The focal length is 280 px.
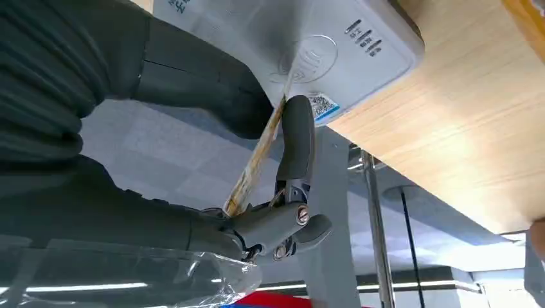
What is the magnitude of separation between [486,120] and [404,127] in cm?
6.4

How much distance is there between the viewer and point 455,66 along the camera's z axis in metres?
0.184

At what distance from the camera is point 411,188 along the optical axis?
2.121 meters

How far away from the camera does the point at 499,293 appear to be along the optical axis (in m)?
4.535

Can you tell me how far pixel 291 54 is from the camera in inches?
5.72

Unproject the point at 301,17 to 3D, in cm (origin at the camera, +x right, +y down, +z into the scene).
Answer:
(1.3, -6.4, 12.8)

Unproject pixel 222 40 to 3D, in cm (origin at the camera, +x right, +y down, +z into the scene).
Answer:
(-2.6, -6.1, 14.5)

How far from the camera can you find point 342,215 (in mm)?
1286

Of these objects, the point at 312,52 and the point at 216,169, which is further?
the point at 216,169

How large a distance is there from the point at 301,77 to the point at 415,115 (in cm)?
12.5

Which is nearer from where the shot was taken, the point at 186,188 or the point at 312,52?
the point at 312,52

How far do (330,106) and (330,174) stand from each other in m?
1.194

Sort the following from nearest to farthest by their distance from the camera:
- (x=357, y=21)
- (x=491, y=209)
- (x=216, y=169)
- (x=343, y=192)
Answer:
1. (x=357, y=21)
2. (x=491, y=209)
3. (x=343, y=192)
4. (x=216, y=169)

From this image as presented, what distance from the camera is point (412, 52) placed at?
0.141 metres

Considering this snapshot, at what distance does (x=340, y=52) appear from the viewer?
0.467 feet

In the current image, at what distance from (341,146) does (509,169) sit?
3.836 ft

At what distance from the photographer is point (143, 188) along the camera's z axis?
2.308m

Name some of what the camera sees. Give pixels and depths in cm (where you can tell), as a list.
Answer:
- card [257,161]
- grey sensor [322,45]: 13.9 cm
- pale wooden table [463,142]: 25.6 cm
